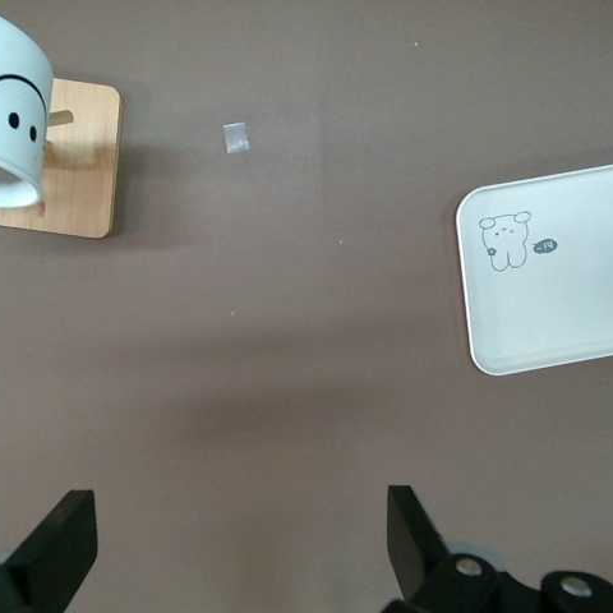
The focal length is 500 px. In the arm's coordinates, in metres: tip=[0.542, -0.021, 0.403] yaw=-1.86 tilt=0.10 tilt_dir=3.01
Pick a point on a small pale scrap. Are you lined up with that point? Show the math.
Small pale scrap: at (236, 137)
Going straight down, the gripper lands at: (261, 302)
Offset right in the picture ≈ -0.022 m
Offset up in the picture ≈ 0.180 m
Picture right, in the arm's axes = (cos(yaw), sin(yaw)) = (cos(-1.86), sin(-1.86)) = (-0.285, -0.958)
Picture up, in the arm's axes = (-sin(yaw), cos(yaw)) = (0.958, -0.285)
Move = offset right × picture right + offset up × picture up = -0.022 × (-0.285, -0.958) + 0.180 × (0.958, -0.285) = (0.179, -0.030) m
New position = tip + move = (0.542, -0.021) + (0.179, -0.030) = (0.721, -0.051) m
Length of the move = √(0.179² + (-0.030)²) = 0.181 m
Lined up (within 0.02 m)? 0.181 ≥ 0.02, so no
